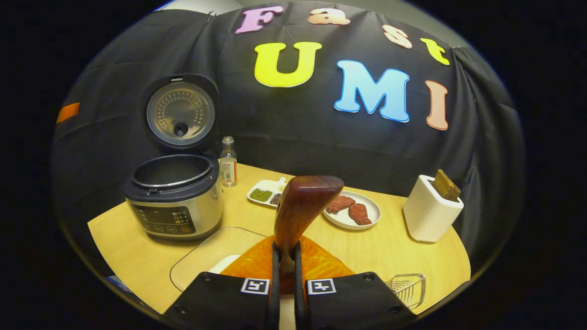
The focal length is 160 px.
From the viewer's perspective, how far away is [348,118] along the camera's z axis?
0.675 metres

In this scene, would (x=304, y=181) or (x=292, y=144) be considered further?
(x=292, y=144)

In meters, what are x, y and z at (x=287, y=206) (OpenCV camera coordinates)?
(-0.003, 0.025, 0.084)

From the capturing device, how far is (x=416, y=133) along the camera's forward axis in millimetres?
624

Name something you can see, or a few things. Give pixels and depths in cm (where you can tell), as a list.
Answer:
- rice cooker (174, 205): 20.9 cm
- wooden spoon (306, 202): 8.2 cm
- white chopstick holder (431, 213)
- wooden table (131, 244)
- small clear rack (407, 287)
- small bottle (227, 162): 52.4 cm

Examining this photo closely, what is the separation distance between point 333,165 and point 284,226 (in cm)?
70.0

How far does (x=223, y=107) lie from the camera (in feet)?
2.386

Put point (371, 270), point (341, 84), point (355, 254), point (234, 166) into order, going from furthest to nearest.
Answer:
point (341, 84)
point (234, 166)
point (355, 254)
point (371, 270)

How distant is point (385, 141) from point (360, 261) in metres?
0.620

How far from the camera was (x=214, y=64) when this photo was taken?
25.41 inches

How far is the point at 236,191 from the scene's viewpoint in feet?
1.811

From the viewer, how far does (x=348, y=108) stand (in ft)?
2.165

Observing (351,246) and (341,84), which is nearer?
(351,246)

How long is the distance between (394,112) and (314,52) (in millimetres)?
496

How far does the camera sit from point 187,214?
23.4 cm

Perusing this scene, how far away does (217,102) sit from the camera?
32.4 centimetres

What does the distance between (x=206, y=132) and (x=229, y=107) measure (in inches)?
17.80

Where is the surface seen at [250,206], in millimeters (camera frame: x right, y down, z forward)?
(-134, 146, 475)
